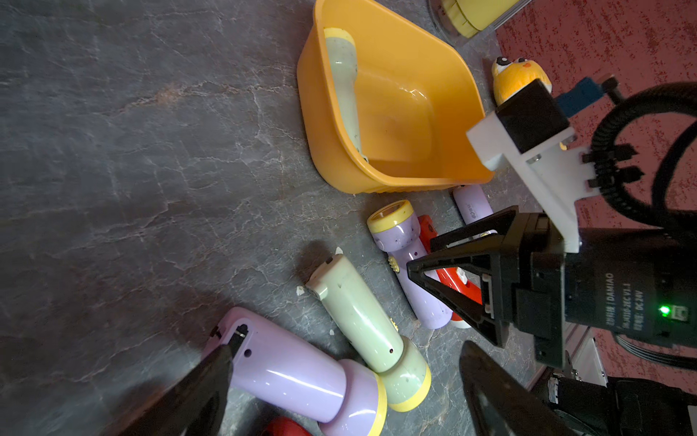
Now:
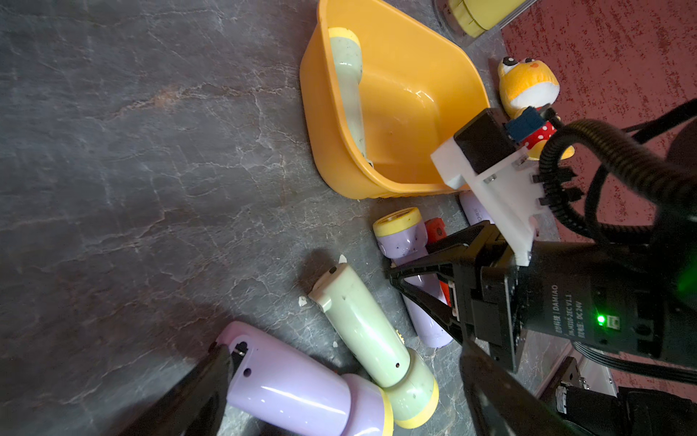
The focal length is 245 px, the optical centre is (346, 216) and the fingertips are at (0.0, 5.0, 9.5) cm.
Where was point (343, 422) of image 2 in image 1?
[339, 403]
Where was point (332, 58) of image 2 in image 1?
[328, 57]
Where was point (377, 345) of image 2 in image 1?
[372, 333]
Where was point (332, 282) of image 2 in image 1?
[328, 272]
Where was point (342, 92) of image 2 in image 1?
[337, 90]
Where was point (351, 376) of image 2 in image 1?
[348, 361]
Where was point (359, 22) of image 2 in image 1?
[355, 23]
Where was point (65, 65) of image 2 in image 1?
[73, 63]
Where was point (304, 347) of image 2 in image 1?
[302, 334]
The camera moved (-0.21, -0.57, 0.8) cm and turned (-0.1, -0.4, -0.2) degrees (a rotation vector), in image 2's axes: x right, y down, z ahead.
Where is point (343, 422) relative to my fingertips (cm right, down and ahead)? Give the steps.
Match in image 1: (339, 403)
Lens distortion: small
Corrected for the turn = (339, 403) rotated by (0.1, 0.4, 0.2) degrees = (340, 402)
Disparity in y = 402 - 422 = -20 px
Pixels from centre = 402 - 216 = 186 px
Depth = (focal length * move down - pixels from centre * move ahead) / disparity = (245 * (-0.57) - 186 * 0.8) / (-20) = (-139.65 - 148.8) / (-20) = -288.45 / (-20) = 14.4 cm
Right of the camera ≈ -0.1 cm
Down from the camera ≈ 11.4 cm
From the fingertips = (right, down, depth) - fingertips = (-0.1, 11.4, 14.4) - (0.0, 5.0, 9.5) = (-0.1, 6.4, 4.9) cm
Between the fingers? no
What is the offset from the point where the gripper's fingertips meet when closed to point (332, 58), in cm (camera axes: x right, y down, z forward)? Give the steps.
Match in image 1: (328, 57)
Lens distortion: small
Corrected for the turn = (328, 57) rotated by (0.1, 0.4, 0.2) degrees = (330, 56)
Disparity in x = 330 - 332 = -2 px, too small to triangulate
Depth by eye ≈ 16.8 cm
Right of the camera ≈ -1.0 cm
Down from the camera ≈ -10.1 cm
From the fingertips = (right, down, depth) - fingertips = (-1.0, -10.1, 16.8) - (0.0, 5.0, 9.5) = (-1.0, -15.1, 7.3) cm
Between the fingers? no
